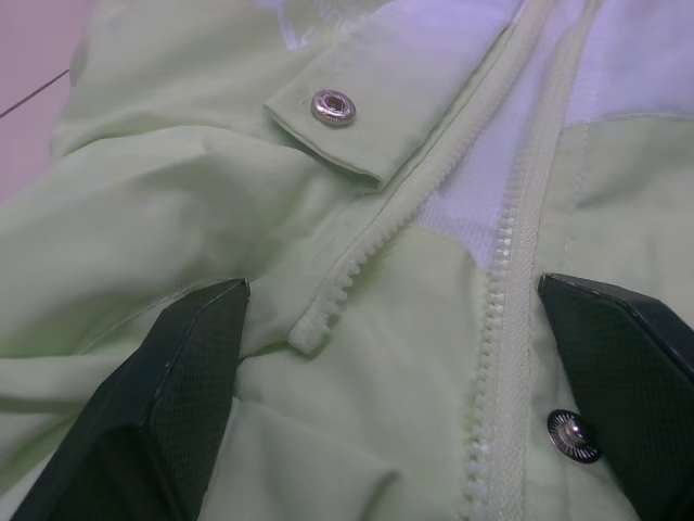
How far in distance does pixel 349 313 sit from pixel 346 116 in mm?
51

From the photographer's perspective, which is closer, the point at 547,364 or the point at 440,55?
the point at 547,364

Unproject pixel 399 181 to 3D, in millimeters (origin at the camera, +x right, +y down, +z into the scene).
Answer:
(13, -21, 110)

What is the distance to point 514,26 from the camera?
0.454ft

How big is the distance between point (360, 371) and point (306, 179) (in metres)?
0.048

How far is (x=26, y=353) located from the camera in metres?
0.079

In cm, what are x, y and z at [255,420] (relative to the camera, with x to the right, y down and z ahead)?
(-1.9, 3.3, 8.8)

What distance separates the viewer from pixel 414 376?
88mm

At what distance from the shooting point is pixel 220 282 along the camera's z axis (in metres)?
0.092

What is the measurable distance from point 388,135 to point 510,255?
0.043 metres

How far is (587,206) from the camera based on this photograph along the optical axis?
0.108 metres

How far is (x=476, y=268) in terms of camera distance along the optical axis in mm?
103

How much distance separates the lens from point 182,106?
0.111 m

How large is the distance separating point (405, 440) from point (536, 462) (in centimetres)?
2.5

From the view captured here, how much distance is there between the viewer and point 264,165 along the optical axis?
0.325 ft

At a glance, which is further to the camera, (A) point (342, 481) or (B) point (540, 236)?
(B) point (540, 236)

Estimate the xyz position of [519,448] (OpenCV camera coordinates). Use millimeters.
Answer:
(33, 35, 80)

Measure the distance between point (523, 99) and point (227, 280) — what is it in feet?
0.331

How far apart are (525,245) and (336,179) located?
4.9 centimetres

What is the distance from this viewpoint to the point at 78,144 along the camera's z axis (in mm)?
115
